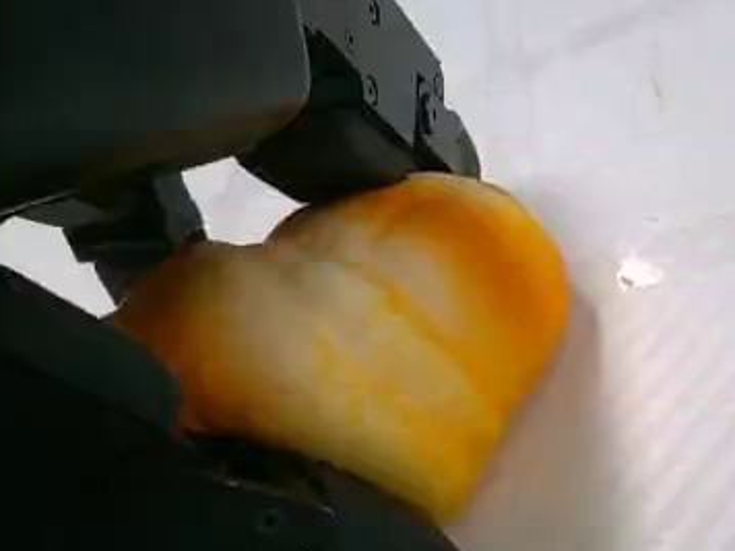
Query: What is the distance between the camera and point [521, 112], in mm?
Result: Around 201 mm.
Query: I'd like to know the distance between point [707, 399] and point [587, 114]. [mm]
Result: Around 85 mm.
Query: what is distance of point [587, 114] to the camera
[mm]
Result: Around 186 mm.
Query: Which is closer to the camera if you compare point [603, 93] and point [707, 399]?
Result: Point [707, 399].
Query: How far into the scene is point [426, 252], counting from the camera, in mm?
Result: Around 122 mm.
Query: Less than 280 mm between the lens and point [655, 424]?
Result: Yes.
